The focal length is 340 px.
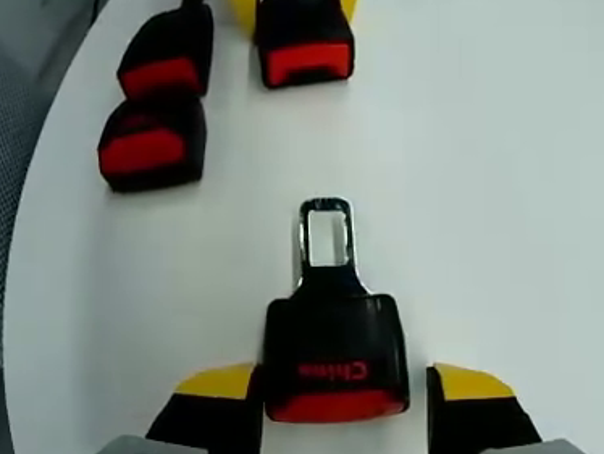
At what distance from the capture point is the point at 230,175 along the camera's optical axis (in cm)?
16.7

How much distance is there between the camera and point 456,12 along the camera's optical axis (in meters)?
0.213

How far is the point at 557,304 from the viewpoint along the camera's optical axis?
0.447 feet

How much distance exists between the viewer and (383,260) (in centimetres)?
14.9

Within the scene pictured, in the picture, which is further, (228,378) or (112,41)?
(112,41)

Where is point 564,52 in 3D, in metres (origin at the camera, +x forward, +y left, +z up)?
(0.201, -0.222, 0.146)

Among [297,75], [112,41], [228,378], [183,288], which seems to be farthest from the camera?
[112,41]

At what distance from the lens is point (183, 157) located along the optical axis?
0.146 metres

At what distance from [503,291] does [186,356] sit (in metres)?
0.147

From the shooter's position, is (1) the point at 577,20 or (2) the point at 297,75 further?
(1) the point at 577,20

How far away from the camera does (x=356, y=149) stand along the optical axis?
0.557 feet

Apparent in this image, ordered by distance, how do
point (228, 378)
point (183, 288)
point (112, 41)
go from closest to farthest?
1. point (228, 378)
2. point (183, 288)
3. point (112, 41)

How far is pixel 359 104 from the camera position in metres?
0.180

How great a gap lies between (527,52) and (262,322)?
0.864 ft

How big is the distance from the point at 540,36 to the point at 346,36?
19.6cm

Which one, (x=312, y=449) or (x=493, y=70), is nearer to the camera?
(x=312, y=449)

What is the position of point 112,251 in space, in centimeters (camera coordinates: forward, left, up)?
(15.5, 9.6, -1.4)

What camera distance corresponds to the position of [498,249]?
0.485 feet

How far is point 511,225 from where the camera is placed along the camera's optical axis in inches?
5.99

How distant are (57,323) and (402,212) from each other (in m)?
0.187

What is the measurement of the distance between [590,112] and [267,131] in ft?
0.768

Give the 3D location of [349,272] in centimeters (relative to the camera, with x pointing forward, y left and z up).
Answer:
(13.9, -1.9, -1.9)

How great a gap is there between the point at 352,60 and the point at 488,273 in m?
0.130
